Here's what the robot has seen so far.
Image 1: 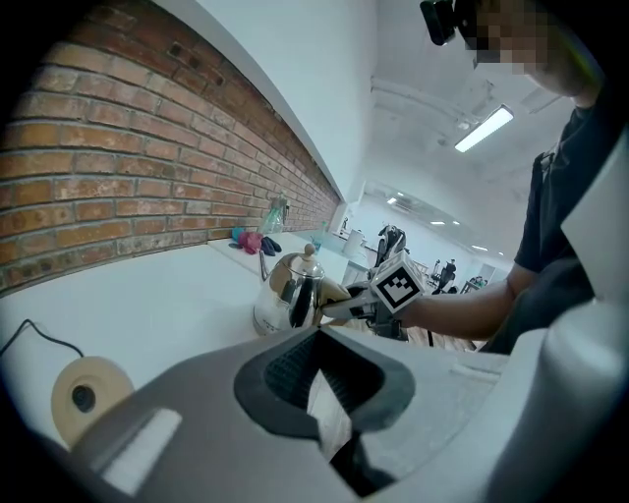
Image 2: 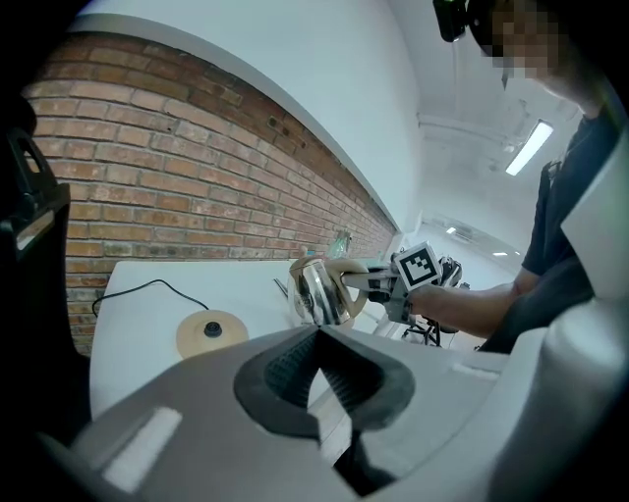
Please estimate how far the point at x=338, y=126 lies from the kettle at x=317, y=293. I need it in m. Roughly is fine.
0.7
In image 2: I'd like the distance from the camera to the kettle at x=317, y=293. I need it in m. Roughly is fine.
0.3
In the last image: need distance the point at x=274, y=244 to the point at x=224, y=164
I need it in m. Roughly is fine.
0.5
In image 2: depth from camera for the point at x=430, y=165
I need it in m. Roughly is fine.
2.5
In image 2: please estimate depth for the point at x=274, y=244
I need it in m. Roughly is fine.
0.8
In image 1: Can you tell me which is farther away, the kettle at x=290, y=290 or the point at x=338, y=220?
point at x=338, y=220
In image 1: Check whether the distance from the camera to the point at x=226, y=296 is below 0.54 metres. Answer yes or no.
Yes.
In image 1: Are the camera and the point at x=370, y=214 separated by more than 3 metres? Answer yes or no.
Yes.
